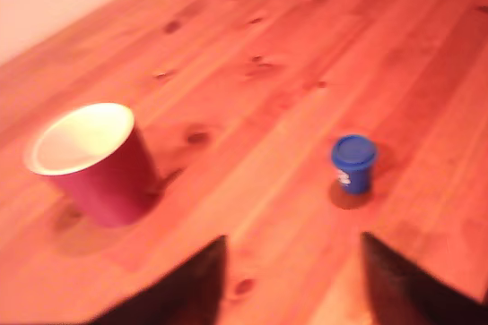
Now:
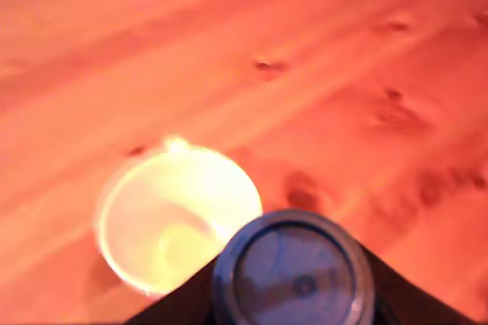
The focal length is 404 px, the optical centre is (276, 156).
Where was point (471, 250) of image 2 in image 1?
[318, 121]
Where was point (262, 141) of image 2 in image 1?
[164, 117]
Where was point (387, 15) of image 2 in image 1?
[247, 17]
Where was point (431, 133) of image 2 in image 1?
[285, 70]
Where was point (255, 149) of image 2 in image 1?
[160, 122]
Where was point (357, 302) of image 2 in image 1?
moved
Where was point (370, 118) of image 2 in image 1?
[240, 77]
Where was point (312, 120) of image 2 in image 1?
[199, 93]
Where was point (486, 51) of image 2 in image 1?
[321, 11]
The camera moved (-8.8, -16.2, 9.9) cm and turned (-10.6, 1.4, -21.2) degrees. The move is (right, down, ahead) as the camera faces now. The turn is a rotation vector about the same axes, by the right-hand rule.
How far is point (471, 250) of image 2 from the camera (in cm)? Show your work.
In image 1: (318, 121)
Lens distortion: small
Corrected for the turn = (318, 121) rotated by (10.6, -1.4, 21.2) degrees = (333, 62)
Parallax in y = 62 - 250 = -188 px
Pixels from centre = 62 - 156 = -94 px
Depth = (focal length × move down - pixels from centre × move ahead) / parallax = (404 × (-16.2) - (-94) × 9.9) / (-188) = (-6544.8 - (-930.6)) / (-188) = -5614.2 / (-188) = 29.9 cm
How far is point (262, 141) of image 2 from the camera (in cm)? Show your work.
In image 1: (164, 117)
Lens distortion: small
Corrected for the turn = (164, 117) rotated by (10.6, -1.4, 21.2) degrees = (185, -2)
Parallax in y = -2 - 141 = -143 px
Pixels from centre = -2 - 156 = -158 px
Depth = (focal length × move down - pixels from centre × move ahead) / parallax = (404 × (-16.2) - (-158) × 9.9) / (-143) = (-6544.8 - (-1564.2)) / (-143) = -4980.6 / (-143) = 34.8 cm
